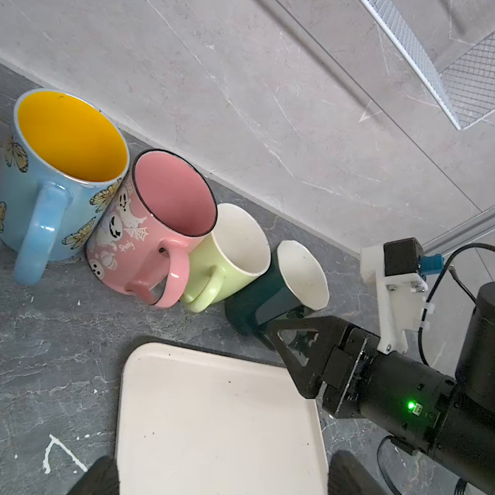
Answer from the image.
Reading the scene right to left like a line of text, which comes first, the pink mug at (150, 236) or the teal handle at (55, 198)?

the pink mug

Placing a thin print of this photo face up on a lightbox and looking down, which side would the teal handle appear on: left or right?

left

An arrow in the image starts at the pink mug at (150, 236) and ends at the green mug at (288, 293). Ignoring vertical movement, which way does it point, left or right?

right

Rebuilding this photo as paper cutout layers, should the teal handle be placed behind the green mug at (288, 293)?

no

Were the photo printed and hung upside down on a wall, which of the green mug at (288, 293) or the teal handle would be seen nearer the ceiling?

the green mug

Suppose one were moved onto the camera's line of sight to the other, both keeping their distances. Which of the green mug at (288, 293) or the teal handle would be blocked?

the green mug

